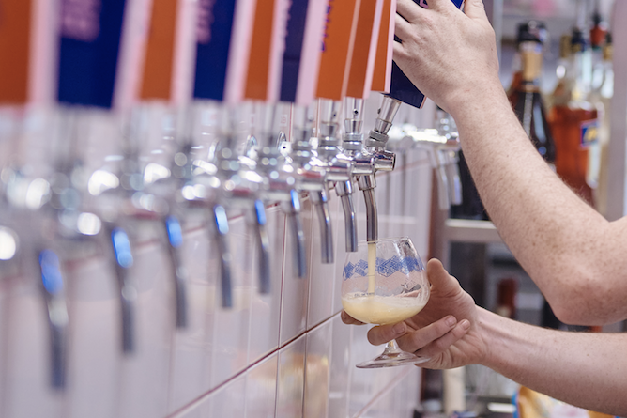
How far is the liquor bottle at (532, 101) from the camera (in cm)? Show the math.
Edges: (535, 21), (547, 162)
Real size: about 28.4 cm
Size in the image = sqrt((547 - 535)^2 + (162 - 21)^2) = 142 px
Focal length: about 1250 px
Distance from the camera = focal length * real size / size in the image = 1250 * 28.4 / 142 = 250.0 cm
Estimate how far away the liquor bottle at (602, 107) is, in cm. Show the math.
Edges: (599, 20), (596, 204)
Real size: about 37.4 cm
Size in the image = sqrt((599 - 596)^2 + (204 - 20)^2) = 184 px
Distance from the camera = focal length * real size / size in the image = 1250 * 37.4 / 184 = 254.1 cm
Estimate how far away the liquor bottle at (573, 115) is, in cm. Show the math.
Edges: (578, 27), (578, 195)
Real size: about 33.8 cm
Size in the image = 195 - 27 = 168 px
Distance from the camera = focal length * real size / size in the image = 1250 * 33.8 / 168 = 251.5 cm
